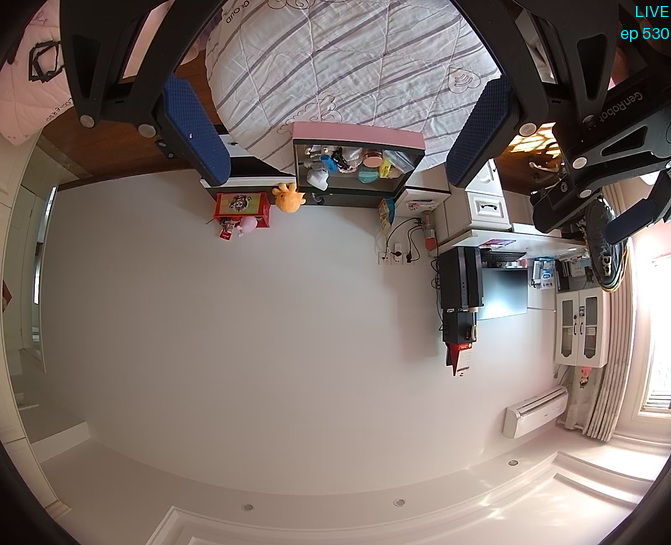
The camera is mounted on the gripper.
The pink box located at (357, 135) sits 0.5 meters from the camera.
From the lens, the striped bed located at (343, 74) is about 0.4 meters away.
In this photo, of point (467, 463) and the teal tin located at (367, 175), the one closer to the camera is the teal tin located at (367, 175).
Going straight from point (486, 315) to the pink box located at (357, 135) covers 1.6 meters.
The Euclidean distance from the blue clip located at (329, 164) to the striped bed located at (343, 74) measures 0.2 meters.
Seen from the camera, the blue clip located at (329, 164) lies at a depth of 0.6 meters.
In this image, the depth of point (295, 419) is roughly 1.5 meters.
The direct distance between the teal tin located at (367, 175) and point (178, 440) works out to 2.2 meters.
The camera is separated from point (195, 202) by 1.6 meters.
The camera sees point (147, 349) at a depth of 1.4 meters.
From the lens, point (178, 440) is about 1.3 meters away.
